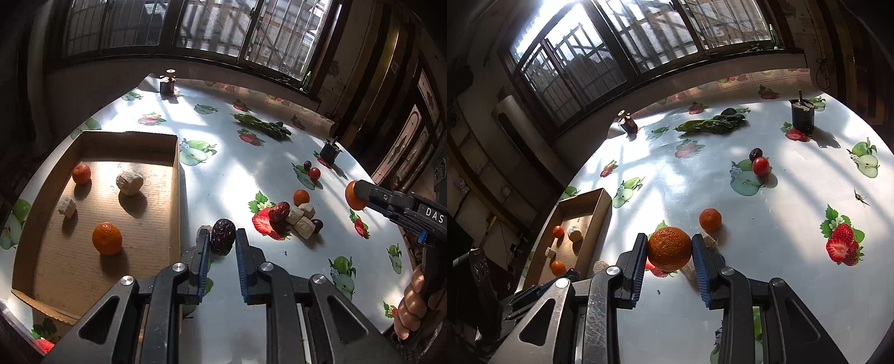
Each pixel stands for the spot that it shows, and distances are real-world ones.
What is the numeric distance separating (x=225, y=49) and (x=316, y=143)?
3.574 ft

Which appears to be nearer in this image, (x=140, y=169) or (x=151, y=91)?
(x=140, y=169)

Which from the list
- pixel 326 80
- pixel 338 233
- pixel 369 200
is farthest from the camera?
pixel 326 80

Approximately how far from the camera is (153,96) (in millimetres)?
516

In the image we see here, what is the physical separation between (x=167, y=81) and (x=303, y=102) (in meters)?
1.18

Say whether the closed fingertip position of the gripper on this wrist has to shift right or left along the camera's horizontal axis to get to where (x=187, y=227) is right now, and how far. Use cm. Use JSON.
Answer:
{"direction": "left", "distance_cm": 4.5}

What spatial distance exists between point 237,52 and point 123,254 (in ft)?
4.88

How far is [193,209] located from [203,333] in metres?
0.16

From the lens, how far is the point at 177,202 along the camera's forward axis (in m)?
0.19

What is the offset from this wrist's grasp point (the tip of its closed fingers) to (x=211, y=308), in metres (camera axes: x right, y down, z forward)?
(-0.012, 0.091, 0.019)

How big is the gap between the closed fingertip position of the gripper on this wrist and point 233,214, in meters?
0.12

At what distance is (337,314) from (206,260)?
7.1 cm

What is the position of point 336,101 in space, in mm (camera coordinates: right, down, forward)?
(1048, -799, 1179)

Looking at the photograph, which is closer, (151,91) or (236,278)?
(236,278)

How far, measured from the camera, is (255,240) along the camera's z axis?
0.23 m

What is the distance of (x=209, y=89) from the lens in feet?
2.01

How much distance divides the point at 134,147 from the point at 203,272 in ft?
0.91

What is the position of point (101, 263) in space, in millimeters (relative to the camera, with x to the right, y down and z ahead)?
(-136, 83, 143)

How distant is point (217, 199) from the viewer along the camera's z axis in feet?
0.86

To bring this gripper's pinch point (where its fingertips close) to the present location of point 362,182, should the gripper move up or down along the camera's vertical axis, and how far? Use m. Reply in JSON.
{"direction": "up", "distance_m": 0.041}

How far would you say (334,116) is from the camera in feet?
4.12

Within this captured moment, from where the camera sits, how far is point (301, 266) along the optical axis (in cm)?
21.0

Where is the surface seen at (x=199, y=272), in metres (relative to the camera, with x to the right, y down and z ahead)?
(-0.011, 0.039, 0.074)

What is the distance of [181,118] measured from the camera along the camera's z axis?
0.42 m

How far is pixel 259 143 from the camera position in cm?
42.9

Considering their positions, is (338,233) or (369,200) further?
(338,233)

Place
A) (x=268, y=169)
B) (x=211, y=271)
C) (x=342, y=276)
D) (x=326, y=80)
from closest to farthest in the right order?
(x=211, y=271), (x=342, y=276), (x=268, y=169), (x=326, y=80)
